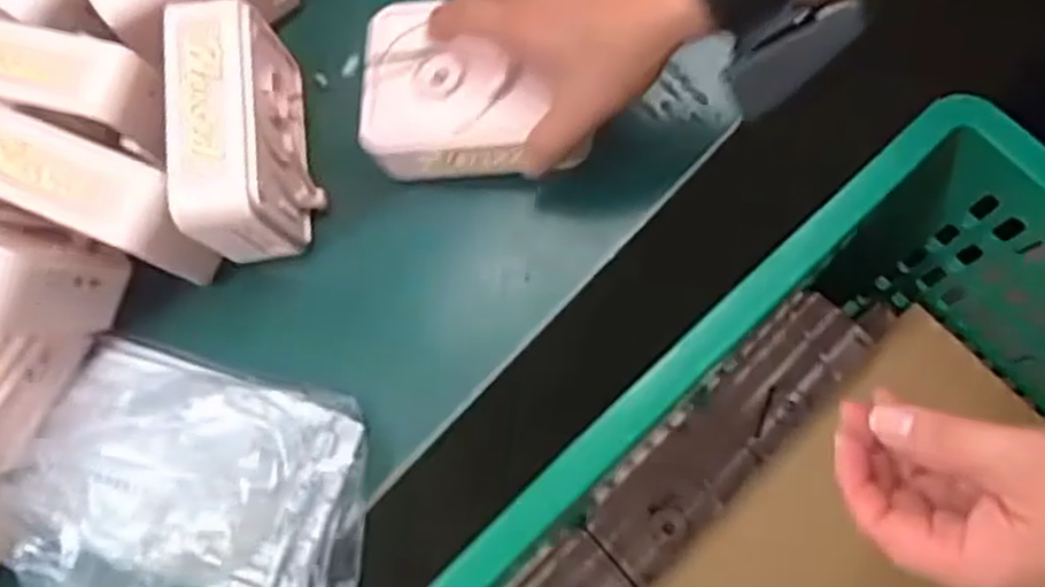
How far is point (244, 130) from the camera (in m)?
0.459
